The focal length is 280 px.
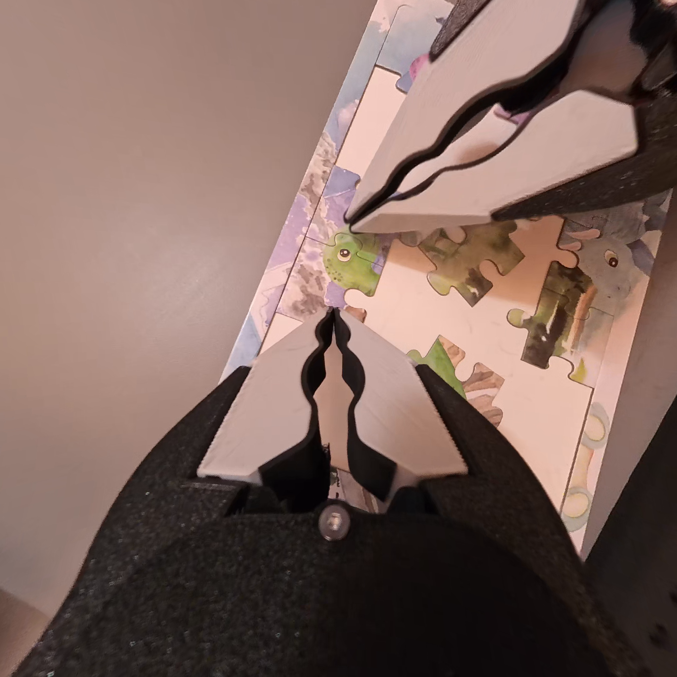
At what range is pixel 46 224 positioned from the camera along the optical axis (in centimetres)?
14.8

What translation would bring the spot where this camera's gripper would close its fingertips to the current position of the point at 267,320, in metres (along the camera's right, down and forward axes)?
(-0.038, 0.005, 0.002)

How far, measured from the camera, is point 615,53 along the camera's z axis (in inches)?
3.52

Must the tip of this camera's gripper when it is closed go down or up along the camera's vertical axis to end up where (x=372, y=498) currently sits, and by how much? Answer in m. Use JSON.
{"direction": "down", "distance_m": 0.100}

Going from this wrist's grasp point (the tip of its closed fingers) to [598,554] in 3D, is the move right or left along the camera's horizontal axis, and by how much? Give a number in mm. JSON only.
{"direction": "right", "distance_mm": 143}

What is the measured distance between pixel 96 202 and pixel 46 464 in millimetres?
136

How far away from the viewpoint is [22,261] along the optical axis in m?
0.146

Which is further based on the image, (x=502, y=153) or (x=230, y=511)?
(x=502, y=153)

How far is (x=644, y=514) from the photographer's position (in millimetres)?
154

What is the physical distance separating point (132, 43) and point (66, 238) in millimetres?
117

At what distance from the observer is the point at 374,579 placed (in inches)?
1.76

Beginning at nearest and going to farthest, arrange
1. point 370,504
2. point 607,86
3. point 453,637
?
point 453,637 < point 607,86 < point 370,504

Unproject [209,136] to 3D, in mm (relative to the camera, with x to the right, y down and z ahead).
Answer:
(-72, -114, 160)

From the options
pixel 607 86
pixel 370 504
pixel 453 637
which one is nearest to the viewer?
pixel 453 637

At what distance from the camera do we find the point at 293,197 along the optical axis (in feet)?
0.529

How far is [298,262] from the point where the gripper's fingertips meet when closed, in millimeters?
36

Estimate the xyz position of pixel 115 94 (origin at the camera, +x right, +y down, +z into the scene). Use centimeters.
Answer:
(-12.3, -13.5, 15.7)

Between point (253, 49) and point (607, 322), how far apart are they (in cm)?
26.5

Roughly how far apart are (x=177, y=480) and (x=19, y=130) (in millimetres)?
214

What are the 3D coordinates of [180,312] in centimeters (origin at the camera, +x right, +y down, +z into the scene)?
(-8.4, -1.4, 15.1)

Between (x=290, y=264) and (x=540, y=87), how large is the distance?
0.122 metres

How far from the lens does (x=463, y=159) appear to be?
17.0 cm

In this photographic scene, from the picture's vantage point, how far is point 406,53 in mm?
173

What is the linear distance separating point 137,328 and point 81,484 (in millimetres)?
81

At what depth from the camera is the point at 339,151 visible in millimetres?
166

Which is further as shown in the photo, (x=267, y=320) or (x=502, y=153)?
(x=267, y=320)

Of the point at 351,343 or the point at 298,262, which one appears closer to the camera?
the point at 351,343
